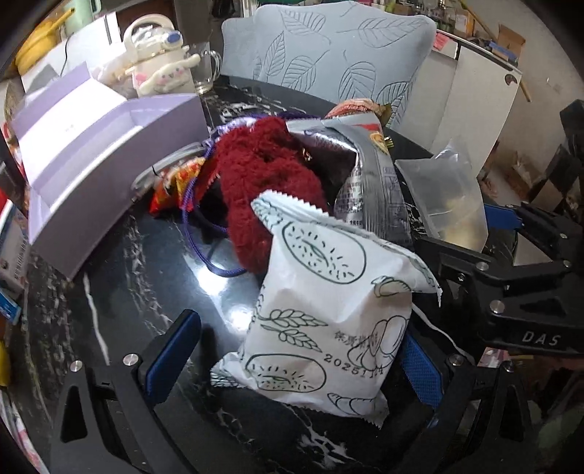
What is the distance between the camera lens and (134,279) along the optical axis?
13.3 cm

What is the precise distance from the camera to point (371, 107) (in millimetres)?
144

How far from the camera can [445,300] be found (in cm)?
11.8

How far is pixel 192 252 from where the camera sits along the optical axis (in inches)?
5.66

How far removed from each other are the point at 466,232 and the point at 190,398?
198 mm

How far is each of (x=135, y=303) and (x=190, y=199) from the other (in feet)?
0.27

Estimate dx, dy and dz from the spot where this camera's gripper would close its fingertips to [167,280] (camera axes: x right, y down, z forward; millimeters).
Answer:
(-82, -12, 2)

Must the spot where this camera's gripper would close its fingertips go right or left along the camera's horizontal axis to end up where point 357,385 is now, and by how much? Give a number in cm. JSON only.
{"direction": "right", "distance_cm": 2.3}

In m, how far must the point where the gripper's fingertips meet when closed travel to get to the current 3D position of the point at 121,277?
0.13

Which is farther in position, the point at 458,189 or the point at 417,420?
the point at 458,189

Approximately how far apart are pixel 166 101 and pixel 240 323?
279 mm

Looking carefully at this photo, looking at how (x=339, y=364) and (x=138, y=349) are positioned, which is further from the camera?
(x=138, y=349)

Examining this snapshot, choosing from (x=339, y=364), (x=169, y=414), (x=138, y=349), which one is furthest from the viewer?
(x=138, y=349)

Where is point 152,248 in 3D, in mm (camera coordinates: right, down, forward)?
(-105, 1, 147)

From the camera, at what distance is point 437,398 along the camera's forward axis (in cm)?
5.0

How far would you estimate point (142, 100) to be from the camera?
0.745ft

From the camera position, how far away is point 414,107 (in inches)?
43.37

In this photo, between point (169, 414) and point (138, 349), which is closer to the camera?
point (169, 414)

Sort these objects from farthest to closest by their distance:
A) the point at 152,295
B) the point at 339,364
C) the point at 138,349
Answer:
the point at 152,295
the point at 138,349
the point at 339,364

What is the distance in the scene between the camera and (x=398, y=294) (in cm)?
6.8

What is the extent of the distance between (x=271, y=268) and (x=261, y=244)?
29 millimetres

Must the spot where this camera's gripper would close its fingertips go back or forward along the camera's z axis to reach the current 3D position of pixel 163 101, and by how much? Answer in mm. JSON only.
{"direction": "forward", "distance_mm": 81}

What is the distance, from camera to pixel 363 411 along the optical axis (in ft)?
0.21

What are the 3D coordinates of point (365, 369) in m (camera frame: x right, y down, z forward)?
(0.024, 0.039, 0.061)

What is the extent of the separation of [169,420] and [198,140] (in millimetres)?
253

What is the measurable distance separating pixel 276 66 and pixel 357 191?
51.5cm

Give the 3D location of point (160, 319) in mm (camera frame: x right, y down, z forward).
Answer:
(-81, 45, 118)
